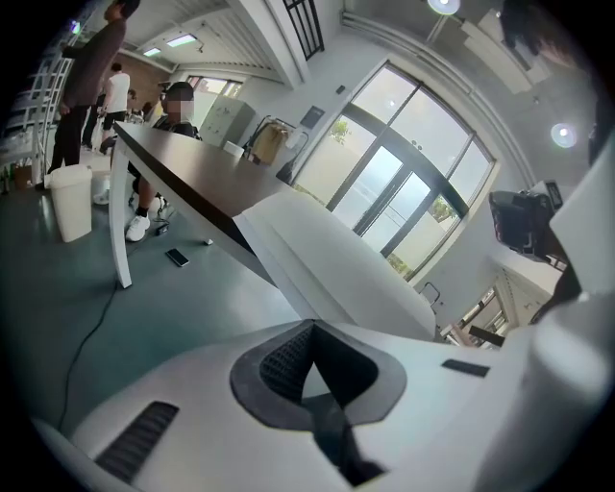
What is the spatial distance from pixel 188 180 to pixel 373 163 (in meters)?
3.243

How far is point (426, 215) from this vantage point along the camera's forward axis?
2624mm

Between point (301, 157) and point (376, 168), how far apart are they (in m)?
1.523

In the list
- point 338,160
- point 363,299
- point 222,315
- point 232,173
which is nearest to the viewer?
point 363,299

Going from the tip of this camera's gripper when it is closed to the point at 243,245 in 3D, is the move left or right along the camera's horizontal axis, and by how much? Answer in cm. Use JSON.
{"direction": "left", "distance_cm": 9.3}

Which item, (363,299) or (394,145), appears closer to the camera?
(363,299)

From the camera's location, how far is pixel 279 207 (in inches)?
7.31

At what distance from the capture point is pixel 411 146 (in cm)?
225.5

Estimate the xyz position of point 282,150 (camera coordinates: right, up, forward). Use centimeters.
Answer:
(-53.0, 190.4, 250.9)

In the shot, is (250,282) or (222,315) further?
(250,282)

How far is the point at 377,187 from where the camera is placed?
8.875 feet

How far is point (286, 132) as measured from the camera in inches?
87.87

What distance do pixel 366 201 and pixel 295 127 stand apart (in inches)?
79.21

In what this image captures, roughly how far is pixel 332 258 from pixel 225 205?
0.161 meters

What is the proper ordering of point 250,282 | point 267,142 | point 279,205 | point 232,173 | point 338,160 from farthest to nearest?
point 338,160, point 267,142, point 250,282, point 232,173, point 279,205

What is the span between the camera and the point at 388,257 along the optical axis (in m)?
3.065

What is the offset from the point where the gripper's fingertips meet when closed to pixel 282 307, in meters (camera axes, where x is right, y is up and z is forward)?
(-0.212, -0.398, 0.927)

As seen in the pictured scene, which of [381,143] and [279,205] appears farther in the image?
[381,143]

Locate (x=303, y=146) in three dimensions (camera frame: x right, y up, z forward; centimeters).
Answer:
(-12.3, 180.6, 228.7)

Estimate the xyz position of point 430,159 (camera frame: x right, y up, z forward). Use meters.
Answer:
(2.566, 1.879, 2.257)

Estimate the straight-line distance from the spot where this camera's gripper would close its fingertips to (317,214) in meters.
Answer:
0.133

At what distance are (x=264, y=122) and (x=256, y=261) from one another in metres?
3.239

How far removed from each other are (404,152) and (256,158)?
295.4 centimetres

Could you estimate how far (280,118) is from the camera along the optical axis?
2.349 metres

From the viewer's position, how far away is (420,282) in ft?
8.845

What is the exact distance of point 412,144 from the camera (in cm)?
224.6

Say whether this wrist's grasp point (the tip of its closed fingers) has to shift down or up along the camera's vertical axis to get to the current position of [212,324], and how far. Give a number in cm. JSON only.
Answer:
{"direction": "down", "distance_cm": 36.9}
